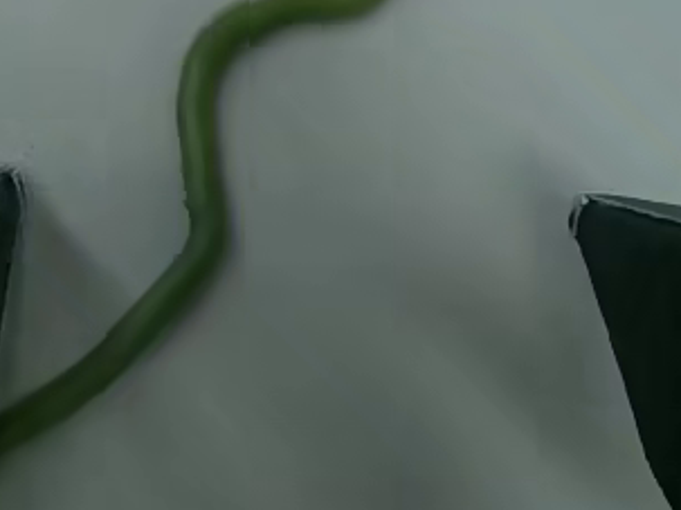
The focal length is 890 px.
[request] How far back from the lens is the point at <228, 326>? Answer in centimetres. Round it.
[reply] 11 cm
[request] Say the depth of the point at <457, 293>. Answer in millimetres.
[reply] 119 mm
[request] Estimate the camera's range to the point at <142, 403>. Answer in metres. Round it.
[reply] 0.10 m
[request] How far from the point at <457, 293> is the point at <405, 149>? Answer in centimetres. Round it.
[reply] 2 cm
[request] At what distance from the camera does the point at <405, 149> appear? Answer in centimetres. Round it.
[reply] 12 cm
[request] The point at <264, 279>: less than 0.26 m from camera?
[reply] yes
